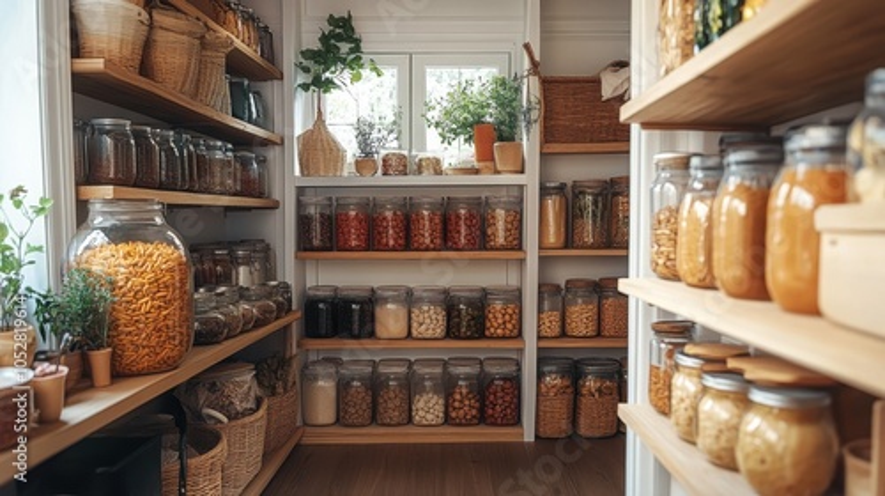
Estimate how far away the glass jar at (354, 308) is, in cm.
300.8
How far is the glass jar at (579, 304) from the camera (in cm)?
302.1
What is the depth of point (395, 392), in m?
3.00
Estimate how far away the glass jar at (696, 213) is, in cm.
103.2
